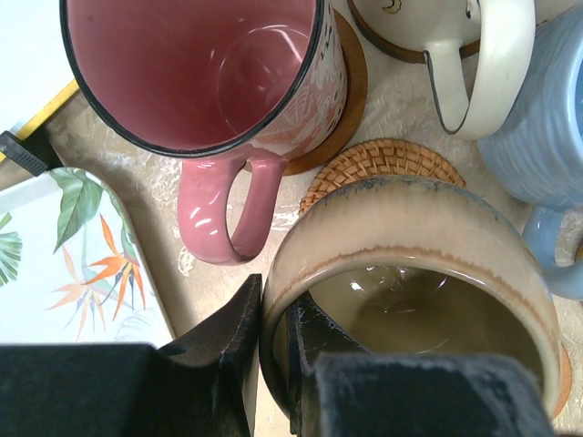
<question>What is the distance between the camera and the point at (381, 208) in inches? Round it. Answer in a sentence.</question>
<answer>The image puts the point at (381, 208) at a depth of 4 inches.</answer>
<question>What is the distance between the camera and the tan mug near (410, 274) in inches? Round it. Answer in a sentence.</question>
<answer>The image puts the tan mug near (410, 274) at a depth of 7 inches.</answer>
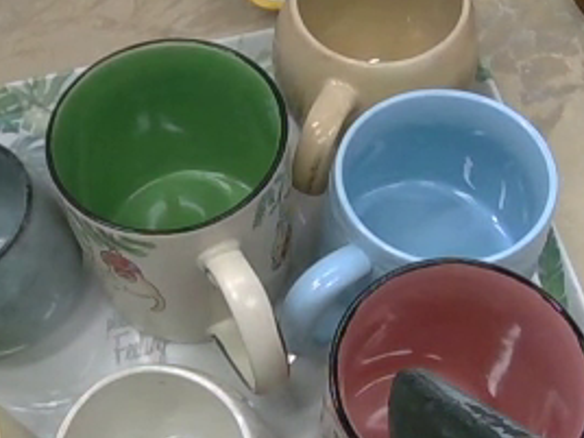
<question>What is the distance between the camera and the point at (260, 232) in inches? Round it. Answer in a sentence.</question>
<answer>The image puts the point at (260, 232) at a depth of 14 inches.</answer>
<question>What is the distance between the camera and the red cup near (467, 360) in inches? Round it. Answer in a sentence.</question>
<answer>The image puts the red cup near (467, 360) at a depth of 14 inches.</answer>
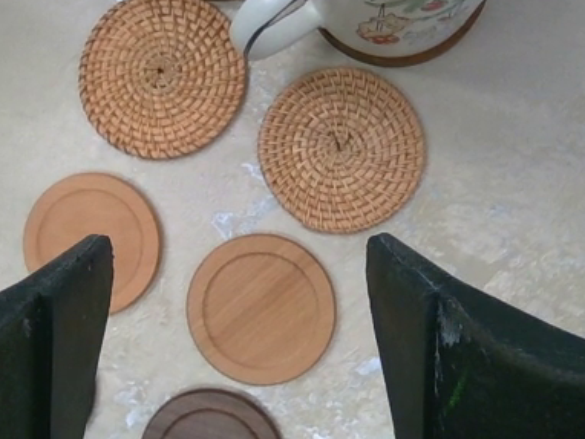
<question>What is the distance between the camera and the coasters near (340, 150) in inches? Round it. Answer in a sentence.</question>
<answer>The image puts the coasters near (340, 150) at a depth of 14 inches.</answer>
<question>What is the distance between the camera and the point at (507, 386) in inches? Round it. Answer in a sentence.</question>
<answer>The image puts the point at (507, 386) at a depth of 3 inches.</answer>
